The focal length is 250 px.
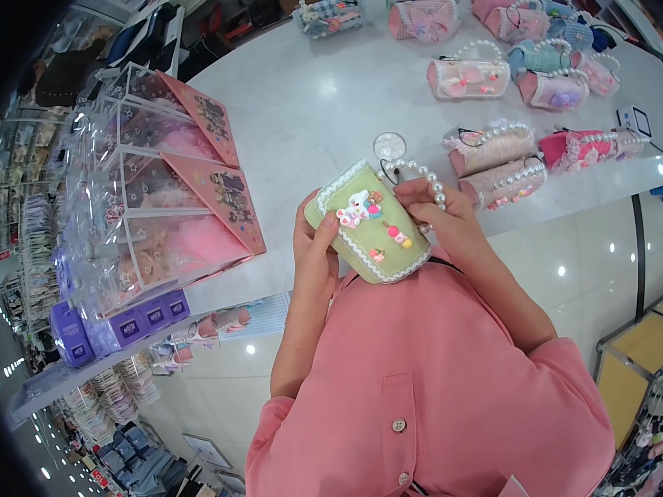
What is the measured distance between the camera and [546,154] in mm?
348

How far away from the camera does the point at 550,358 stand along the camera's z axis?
206mm

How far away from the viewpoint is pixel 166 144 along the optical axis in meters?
0.34

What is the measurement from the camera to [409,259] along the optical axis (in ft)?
0.99

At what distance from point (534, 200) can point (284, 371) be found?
57.6cm

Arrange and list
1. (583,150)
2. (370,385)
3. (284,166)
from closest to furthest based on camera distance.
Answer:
(370,385), (583,150), (284,166)

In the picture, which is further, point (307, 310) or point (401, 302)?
point (307, 310)

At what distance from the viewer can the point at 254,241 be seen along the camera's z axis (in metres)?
0.50

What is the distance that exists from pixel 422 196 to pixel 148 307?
0.61m

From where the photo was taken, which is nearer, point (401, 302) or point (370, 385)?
point (370, 385)

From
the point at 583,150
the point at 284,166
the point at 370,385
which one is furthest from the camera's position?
the point at 284,166

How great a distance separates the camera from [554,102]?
0.968 ft

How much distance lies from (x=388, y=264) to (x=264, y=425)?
0.26 metres

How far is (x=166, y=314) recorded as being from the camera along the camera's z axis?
20.87 inches

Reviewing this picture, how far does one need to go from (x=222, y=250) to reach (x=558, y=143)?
0.65 m

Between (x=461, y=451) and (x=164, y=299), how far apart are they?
0.67m

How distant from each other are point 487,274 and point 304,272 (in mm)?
227

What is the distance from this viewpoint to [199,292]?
617 mm

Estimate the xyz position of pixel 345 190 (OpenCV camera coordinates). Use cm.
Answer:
(1.5, -6.5, 27.9)

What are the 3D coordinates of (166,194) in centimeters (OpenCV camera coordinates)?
(-25.6, -8.6, 32.5)

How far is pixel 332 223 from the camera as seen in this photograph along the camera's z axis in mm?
292

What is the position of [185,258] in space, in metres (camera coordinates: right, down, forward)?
(-0.221, 0.012, 0.337)
